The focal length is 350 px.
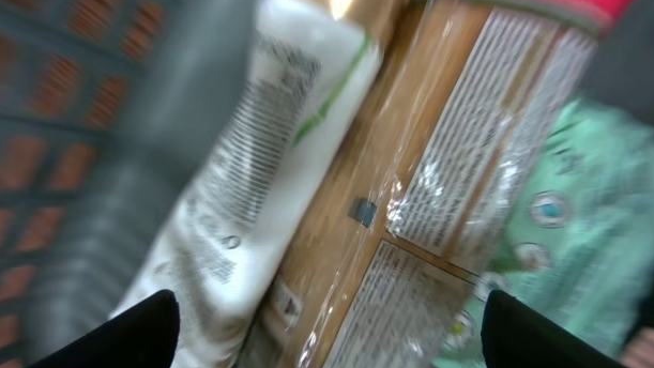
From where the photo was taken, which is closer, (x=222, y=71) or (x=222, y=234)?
(x=222, y=234)

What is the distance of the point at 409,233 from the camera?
0.116m

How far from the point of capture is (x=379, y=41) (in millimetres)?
120

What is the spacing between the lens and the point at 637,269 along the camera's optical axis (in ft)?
0.390

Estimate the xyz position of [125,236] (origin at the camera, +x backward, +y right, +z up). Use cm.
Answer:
(-19.3, -11.3, -3.0)

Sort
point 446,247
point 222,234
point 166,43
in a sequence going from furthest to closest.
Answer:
1. point 166,43
2. point 222,234
3. point 446,247

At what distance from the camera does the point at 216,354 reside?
0.147 m

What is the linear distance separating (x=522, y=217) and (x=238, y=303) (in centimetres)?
11.0

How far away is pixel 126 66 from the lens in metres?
0.157

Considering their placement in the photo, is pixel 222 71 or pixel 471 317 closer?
pixel 471 317

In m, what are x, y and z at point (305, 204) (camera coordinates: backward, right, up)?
(-0.134, -0.008, -0.008)

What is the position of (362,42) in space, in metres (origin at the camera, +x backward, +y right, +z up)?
(-0.115, 0.012, 0.047)

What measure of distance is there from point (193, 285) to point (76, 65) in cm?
10.1

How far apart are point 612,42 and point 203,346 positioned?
0.213 m

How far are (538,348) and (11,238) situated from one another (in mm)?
209

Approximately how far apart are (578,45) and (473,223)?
5.9 cm

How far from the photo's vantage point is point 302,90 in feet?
0.372

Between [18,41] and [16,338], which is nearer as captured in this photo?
[18,41]

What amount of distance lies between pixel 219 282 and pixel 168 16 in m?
0.122

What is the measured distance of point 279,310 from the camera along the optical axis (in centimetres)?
14.1

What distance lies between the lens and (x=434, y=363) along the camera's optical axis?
12.0 centimetres

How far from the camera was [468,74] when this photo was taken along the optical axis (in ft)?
0.350

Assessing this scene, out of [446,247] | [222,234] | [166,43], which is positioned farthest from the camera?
[166,43]
